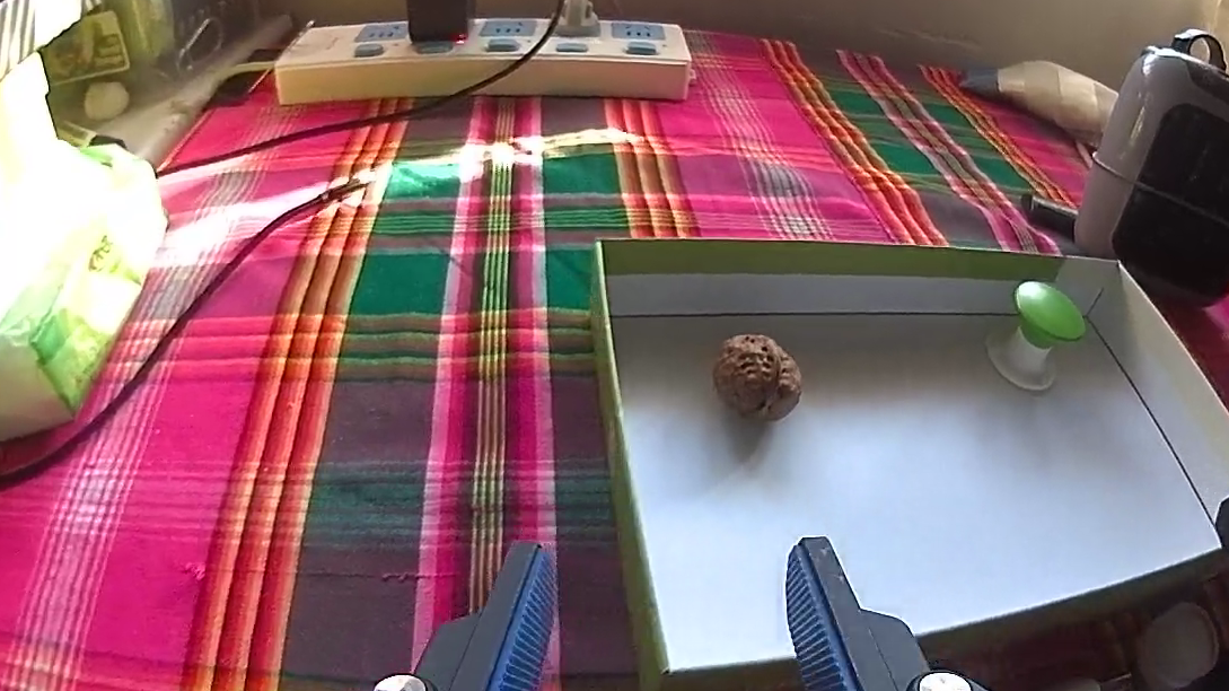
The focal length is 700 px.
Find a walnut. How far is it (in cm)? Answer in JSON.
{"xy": [757, 379], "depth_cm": 21.1}
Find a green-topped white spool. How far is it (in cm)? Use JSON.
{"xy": [1052, 318], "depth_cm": 23.9}
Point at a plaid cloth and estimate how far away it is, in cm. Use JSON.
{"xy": [382, 404], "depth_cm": 21.5}
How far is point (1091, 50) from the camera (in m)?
0.557
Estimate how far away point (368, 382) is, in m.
0.220
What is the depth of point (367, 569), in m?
0.176
